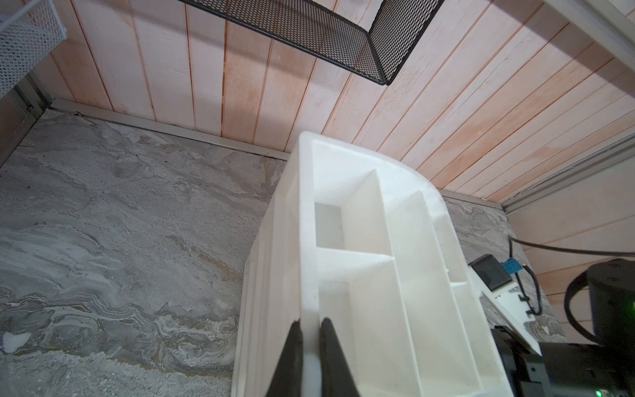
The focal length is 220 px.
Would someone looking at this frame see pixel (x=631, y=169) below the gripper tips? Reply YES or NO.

NO.

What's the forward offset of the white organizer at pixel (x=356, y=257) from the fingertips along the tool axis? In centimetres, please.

About 6.1cm along the axis.

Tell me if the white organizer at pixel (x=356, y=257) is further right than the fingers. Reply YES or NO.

YES

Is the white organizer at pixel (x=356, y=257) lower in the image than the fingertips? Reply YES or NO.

NO.

